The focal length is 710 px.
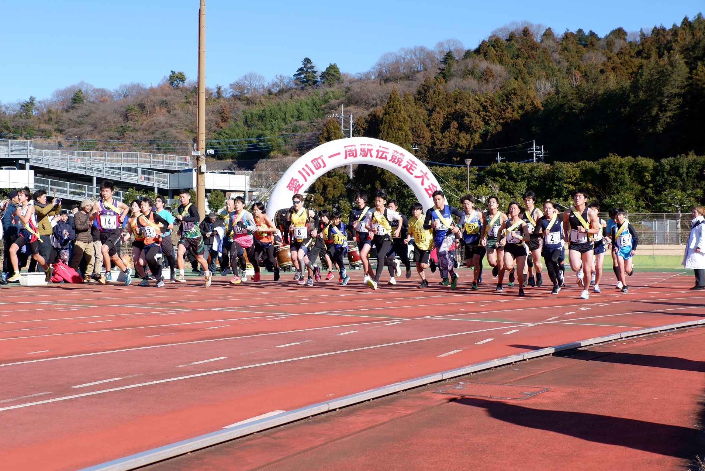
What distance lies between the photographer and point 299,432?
4.41m

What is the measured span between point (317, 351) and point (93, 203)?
10285 mm

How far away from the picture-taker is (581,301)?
12.8m

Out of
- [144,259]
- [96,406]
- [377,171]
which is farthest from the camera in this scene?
[377,171]

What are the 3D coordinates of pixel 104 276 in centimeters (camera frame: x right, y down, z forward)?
(-585, 97, 1664)

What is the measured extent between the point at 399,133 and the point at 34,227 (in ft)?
168

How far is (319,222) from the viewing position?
56.3 feet

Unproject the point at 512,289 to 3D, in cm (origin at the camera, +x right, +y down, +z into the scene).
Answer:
(350, 119, 1546)

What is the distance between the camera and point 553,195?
57732 millimetres

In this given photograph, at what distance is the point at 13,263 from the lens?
49.2 ft

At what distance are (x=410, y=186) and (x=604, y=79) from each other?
201ft

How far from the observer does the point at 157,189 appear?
207ft

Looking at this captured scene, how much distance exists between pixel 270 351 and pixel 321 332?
1424 mm

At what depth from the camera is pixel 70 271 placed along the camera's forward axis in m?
16.0

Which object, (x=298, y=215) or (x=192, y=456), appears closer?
(x=192, y=456)

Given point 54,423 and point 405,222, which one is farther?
point 405,222

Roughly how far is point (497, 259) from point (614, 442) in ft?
32.9

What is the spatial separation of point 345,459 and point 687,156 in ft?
188

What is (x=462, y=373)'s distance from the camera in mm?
6001

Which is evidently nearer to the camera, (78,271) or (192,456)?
(192,456)

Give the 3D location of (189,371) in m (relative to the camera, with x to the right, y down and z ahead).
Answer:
(-1.42, 1.18, 6.14)

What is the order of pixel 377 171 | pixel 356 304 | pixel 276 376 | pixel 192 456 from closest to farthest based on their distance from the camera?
pixel 192 456 < pixel 276 376 < pixel 356 304 < pixel 377 171

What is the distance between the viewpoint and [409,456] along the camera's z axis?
12.8 feet
